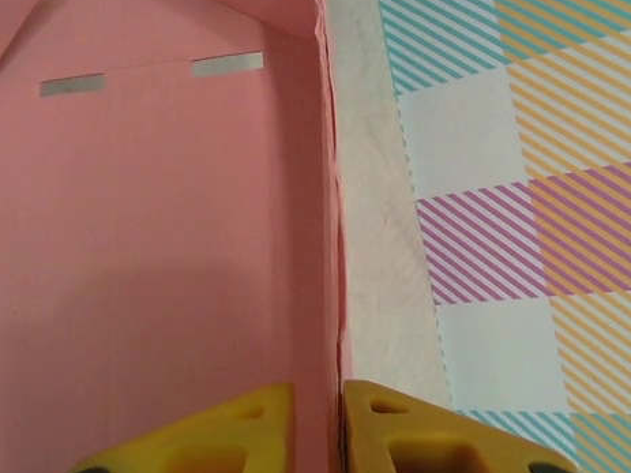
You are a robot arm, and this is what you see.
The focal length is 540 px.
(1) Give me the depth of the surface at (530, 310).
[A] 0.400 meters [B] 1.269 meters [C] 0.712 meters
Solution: A
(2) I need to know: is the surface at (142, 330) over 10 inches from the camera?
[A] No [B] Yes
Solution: A
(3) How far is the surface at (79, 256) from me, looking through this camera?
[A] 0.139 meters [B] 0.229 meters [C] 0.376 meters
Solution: A
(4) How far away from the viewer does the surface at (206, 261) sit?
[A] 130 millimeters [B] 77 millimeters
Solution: A
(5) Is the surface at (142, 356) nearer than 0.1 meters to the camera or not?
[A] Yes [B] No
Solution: B
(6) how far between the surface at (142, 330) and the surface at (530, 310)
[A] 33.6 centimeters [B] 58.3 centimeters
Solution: A
